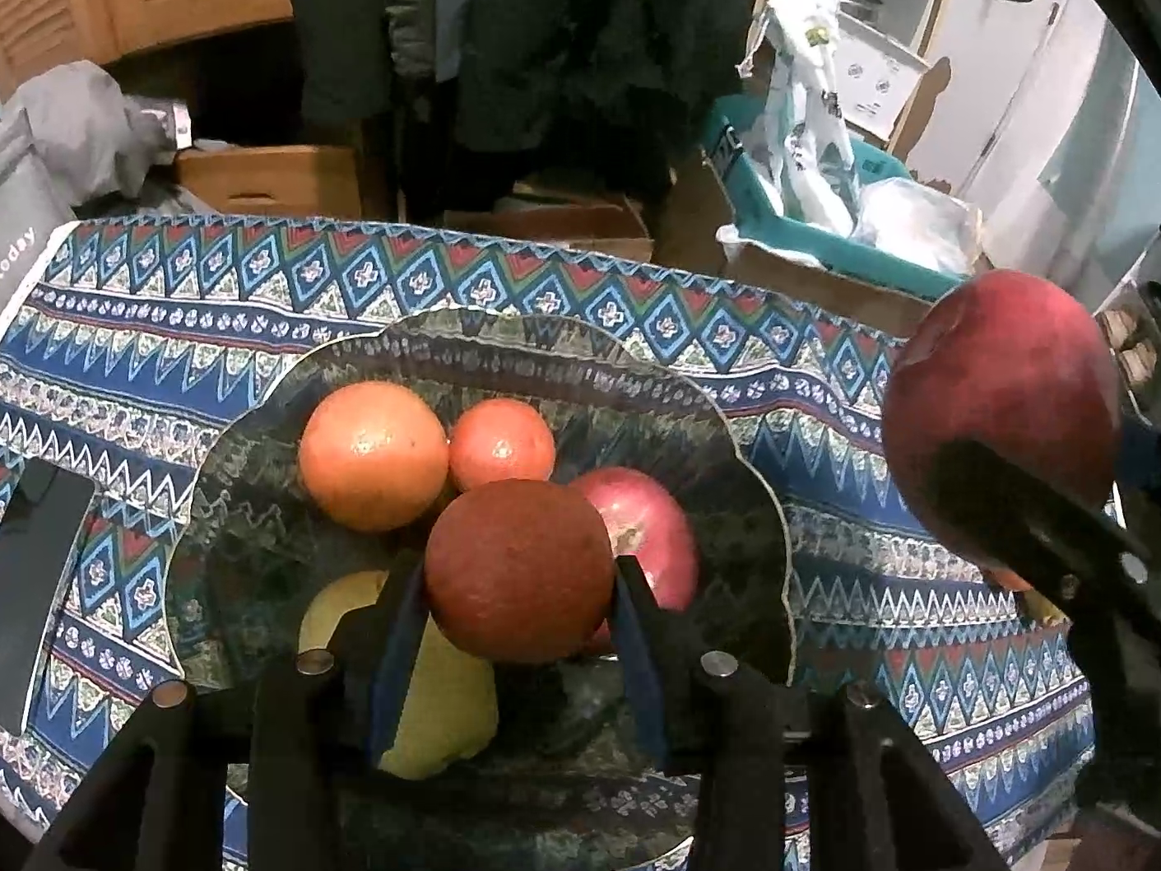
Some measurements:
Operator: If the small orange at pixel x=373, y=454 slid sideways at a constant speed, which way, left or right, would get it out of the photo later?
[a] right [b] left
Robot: a
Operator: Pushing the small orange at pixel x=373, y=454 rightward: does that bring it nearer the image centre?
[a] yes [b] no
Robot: a
